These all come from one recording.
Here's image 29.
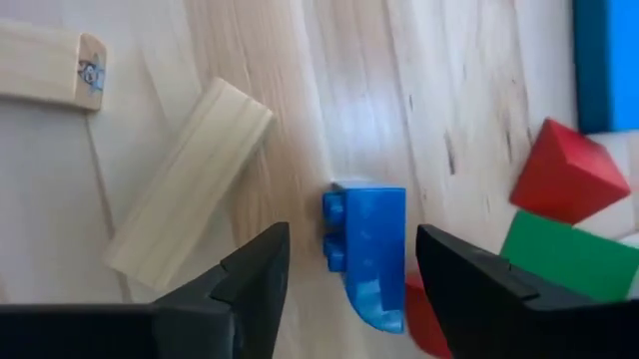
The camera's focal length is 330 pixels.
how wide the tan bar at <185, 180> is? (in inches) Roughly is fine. about 1 in
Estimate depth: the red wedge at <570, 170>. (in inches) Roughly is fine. about 5 in
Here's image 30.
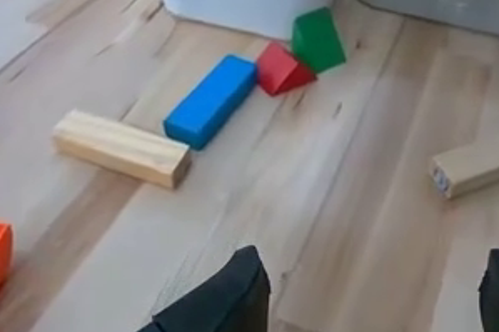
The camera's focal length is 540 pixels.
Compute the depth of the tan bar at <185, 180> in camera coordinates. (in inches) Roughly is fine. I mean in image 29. about 4 in
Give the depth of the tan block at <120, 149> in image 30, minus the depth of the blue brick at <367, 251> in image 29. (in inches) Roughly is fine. 8 in
